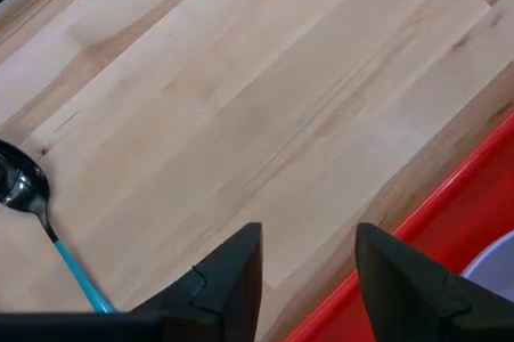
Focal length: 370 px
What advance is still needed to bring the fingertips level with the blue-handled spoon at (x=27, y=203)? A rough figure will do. 16 cm
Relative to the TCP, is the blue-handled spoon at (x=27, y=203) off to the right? nope
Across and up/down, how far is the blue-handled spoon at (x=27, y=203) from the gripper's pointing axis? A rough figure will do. left 20 cm, then down 6 cm
